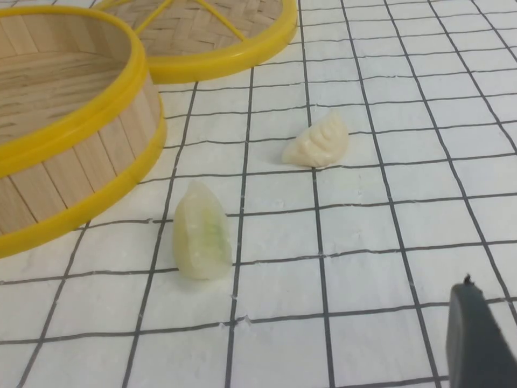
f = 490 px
Tell me if the dumpling @ (201, 233) would slide into a 2 inches opening without touching the sides. True or false?
true
Based on this photo, what's the distance between the steamer @ (68, 127) and the dumpling @ (201, 233)?
3.9 inches
How far away does the steamer @ (68, 127) sit from the point where this was shot?
11.1 inches
How far away does the dumpling @ (201, 233) sit from the point where this was shot?
10.9 inches
